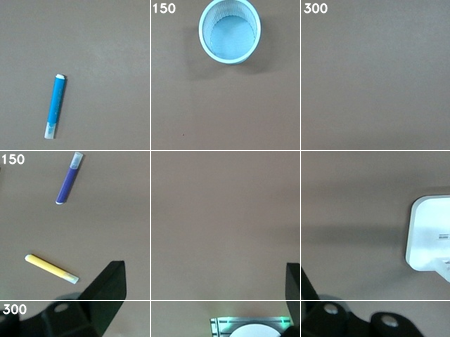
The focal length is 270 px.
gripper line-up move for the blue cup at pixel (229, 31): 0.019 meters to the right and 0.265 meters up
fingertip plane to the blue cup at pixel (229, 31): 0.347 meters
